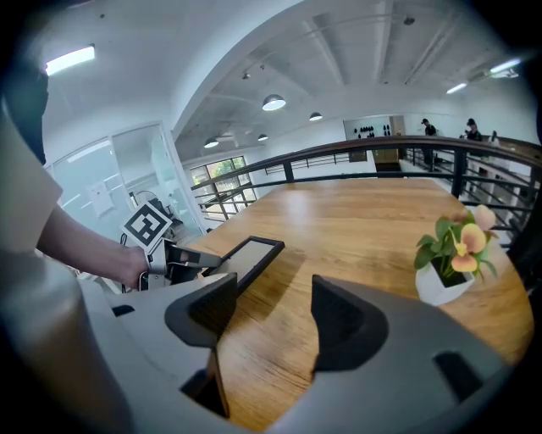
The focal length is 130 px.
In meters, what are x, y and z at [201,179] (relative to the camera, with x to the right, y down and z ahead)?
(-3.082, -1.479, 5.003)

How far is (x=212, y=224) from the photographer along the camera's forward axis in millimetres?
2638

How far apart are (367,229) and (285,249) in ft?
0.733

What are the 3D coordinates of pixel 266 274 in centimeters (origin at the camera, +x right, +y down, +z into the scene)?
(-1.3, 13.1, 26.1)

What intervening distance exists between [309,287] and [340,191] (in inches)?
19.82

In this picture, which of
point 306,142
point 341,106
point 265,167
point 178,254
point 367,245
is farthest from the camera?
point 306,142

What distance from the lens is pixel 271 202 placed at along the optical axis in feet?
2.207

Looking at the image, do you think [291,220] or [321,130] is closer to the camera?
[291,220]

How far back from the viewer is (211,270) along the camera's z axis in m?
0.232

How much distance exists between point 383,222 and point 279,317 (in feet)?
1.148

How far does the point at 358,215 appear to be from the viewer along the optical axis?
0.354 metres

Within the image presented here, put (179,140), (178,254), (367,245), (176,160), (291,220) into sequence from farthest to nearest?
(179,140), (176,160), (291,220), (367,245), (178,254)

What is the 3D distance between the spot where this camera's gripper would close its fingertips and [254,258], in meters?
0.146

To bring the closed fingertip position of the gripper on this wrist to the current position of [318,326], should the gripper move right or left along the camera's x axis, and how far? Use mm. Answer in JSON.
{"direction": "right", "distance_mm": 40}

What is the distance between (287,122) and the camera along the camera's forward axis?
4.945m

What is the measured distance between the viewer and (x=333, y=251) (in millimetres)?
267

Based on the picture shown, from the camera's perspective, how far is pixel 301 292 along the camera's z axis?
203mm

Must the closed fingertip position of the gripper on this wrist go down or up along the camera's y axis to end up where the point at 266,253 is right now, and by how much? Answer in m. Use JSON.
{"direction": "down", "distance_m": 0.027}

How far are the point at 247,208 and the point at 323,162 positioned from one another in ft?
18.848

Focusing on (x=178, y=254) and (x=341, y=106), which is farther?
(x=341, y=106)

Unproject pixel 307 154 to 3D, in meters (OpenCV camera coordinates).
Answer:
(0.259, -0.431, 0.870)

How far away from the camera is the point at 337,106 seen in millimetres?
3808

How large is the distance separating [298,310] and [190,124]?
16.968ft

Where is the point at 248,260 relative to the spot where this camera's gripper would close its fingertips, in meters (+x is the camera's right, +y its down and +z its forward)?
(-0.041, 0.041, 0.137)

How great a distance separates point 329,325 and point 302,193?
0.643 metres

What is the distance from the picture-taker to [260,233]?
1.372ft

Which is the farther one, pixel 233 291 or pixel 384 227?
pixel 384 227
